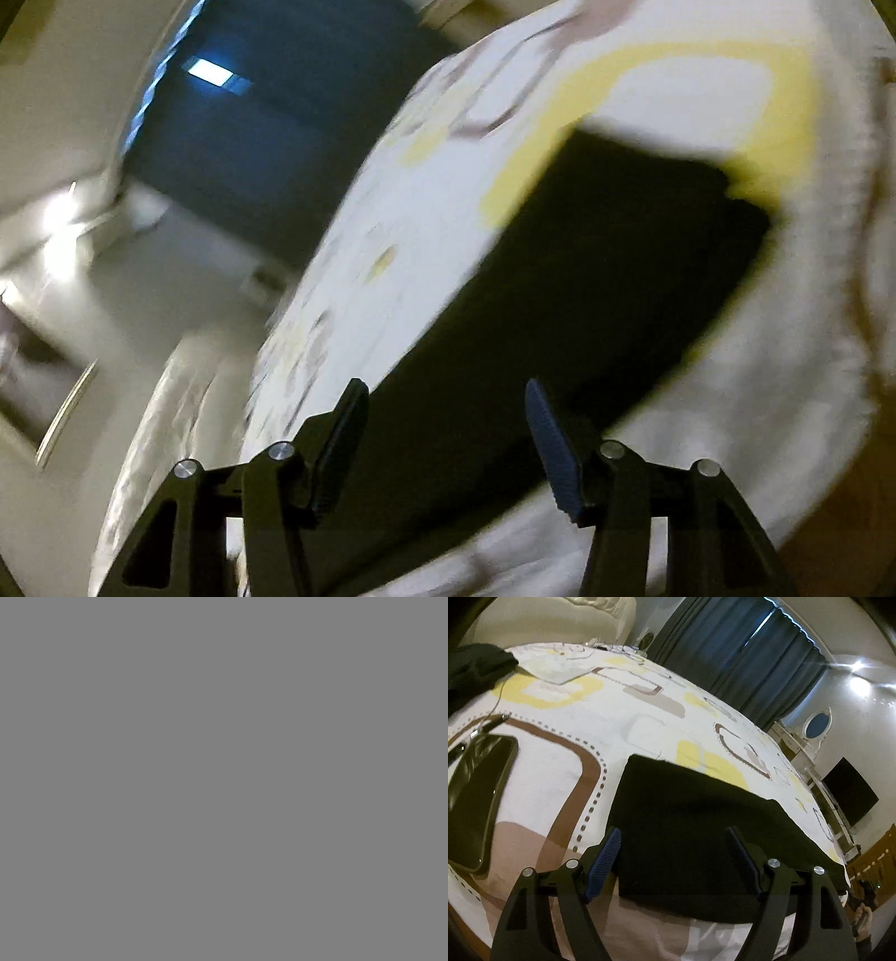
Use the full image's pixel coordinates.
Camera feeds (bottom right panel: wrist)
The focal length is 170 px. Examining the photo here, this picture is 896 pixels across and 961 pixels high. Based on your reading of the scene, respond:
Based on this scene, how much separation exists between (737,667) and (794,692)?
1321 mm

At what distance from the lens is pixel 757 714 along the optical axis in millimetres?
2875

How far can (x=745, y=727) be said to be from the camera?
1.049m

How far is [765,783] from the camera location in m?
0.479

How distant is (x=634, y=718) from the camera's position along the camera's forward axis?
0.320m

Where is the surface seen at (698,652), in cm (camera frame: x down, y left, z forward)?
(-222.3, -42.6, 225.6)

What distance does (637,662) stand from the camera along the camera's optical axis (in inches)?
33.40

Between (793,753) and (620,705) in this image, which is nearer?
(620,705)

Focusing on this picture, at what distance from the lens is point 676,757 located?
29.4 cm

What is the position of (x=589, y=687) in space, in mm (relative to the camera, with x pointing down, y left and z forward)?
(-230, 200, 327)

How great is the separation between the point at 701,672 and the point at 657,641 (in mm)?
973

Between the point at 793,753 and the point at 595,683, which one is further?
the point at 793,753

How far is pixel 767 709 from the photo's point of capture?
277.1 centimetres

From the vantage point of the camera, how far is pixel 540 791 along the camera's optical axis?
12.4 centimetres

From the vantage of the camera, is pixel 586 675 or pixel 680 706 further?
pixel 680 706

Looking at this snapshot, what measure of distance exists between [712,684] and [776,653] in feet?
4.874

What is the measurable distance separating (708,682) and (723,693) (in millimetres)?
351

